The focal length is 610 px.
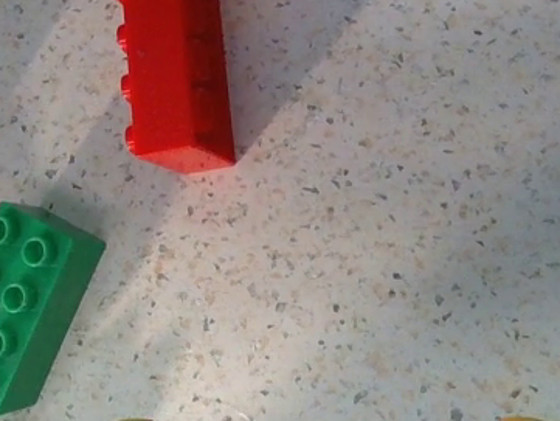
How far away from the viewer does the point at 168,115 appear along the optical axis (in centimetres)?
17.6

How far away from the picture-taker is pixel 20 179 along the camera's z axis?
227 millimetres

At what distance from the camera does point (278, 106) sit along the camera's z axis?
200mm

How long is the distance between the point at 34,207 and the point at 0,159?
0.029 metres

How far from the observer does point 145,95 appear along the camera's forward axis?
17.9cm

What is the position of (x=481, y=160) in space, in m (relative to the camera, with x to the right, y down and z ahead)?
(0.060, -0.015, 0.179)

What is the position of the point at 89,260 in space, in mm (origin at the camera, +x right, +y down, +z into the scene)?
(-64, 17, 208)

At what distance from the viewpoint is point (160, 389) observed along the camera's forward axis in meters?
0.202

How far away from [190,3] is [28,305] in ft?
0.346

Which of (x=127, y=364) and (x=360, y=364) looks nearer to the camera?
(x=360, y=364)

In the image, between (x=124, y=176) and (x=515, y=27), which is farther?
(x=124, y=176)

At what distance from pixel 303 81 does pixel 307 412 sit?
10.5 centimetres

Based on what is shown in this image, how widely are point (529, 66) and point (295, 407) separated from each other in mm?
126

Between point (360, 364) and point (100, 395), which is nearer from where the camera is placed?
point (360, 364)

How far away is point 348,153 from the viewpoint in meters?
0.191

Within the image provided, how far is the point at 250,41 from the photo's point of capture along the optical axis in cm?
20.5

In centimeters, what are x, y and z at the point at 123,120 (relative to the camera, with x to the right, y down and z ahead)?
(-5.5, -3.1, 21.7)

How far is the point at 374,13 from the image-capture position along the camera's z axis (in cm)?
19.4

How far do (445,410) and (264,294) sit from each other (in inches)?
2.59

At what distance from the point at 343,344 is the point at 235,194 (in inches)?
2.34

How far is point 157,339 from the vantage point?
8.03 inches
